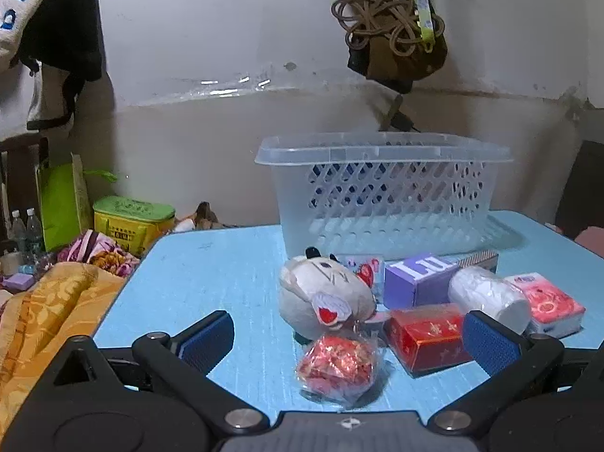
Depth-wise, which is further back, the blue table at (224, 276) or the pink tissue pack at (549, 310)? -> The blue table.
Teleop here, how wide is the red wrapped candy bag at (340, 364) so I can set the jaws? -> 4.7 centimeters.
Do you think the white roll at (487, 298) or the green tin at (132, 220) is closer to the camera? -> The white roll.
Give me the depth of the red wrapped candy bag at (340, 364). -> 19.5 centimeters.
